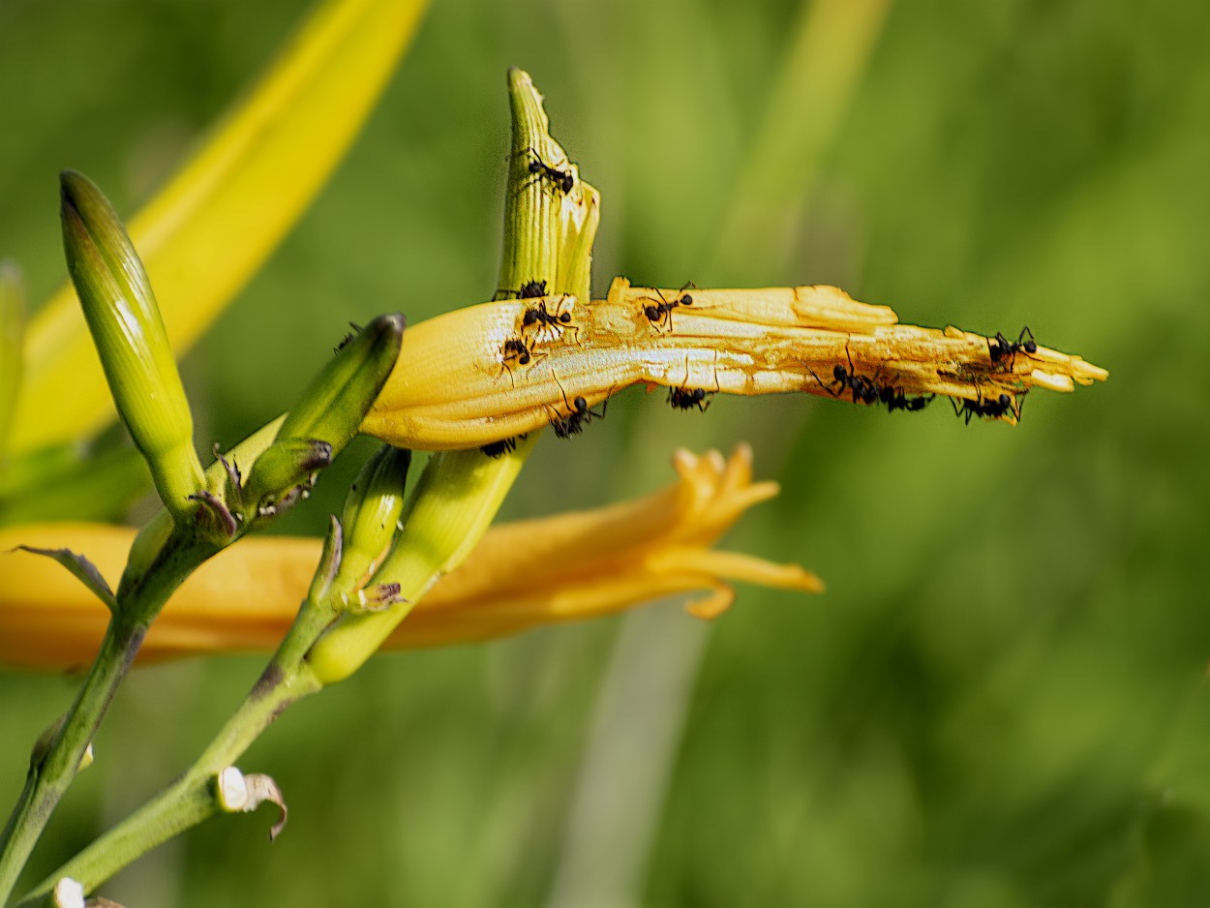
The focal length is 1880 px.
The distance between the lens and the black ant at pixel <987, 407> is 7.4in.
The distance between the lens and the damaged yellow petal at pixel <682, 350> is 7.2in.
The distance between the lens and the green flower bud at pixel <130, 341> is 6.8in.
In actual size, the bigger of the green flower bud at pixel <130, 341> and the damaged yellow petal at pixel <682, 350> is the damaged yellow petal.
